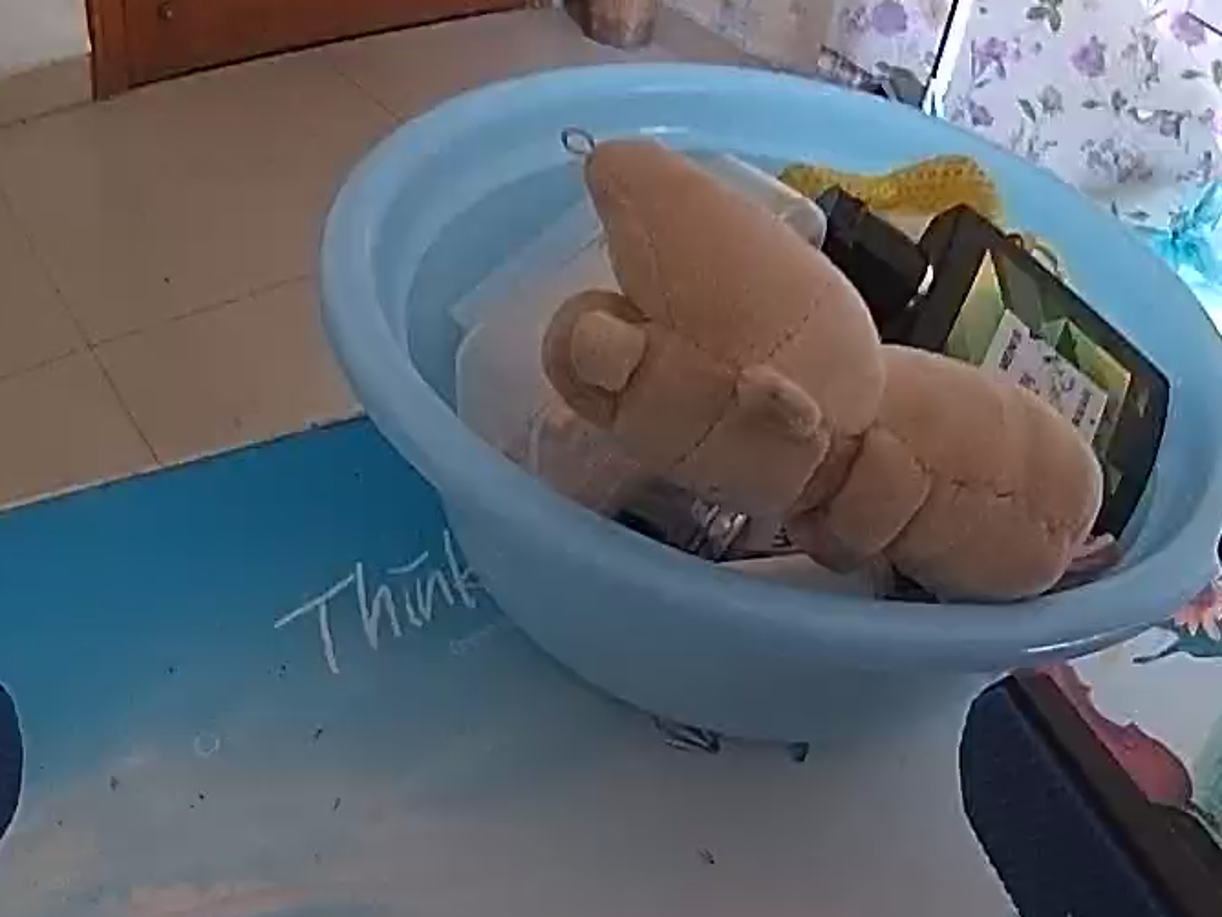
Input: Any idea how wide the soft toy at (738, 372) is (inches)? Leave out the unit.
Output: 1.6
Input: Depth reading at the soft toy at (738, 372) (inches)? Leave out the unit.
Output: 7.4
